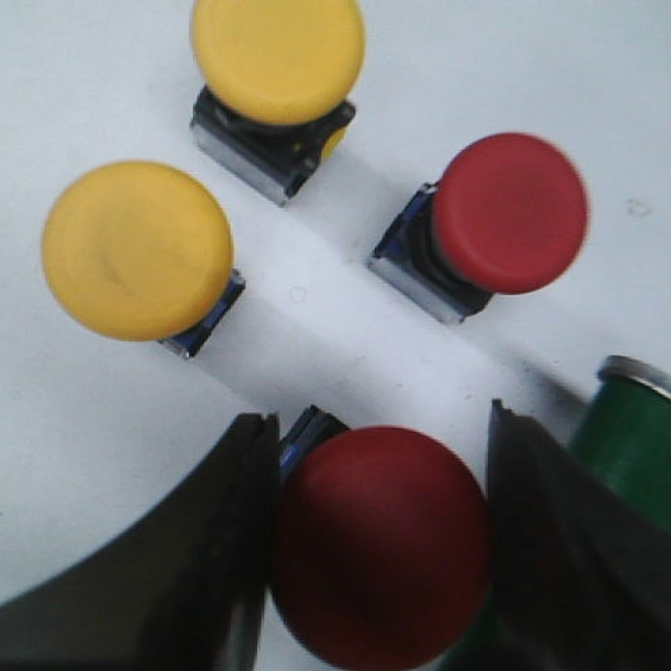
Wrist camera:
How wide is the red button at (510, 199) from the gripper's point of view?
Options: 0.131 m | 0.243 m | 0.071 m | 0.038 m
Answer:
0.038 m
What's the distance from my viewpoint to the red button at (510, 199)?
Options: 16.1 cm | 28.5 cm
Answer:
16.1 cm
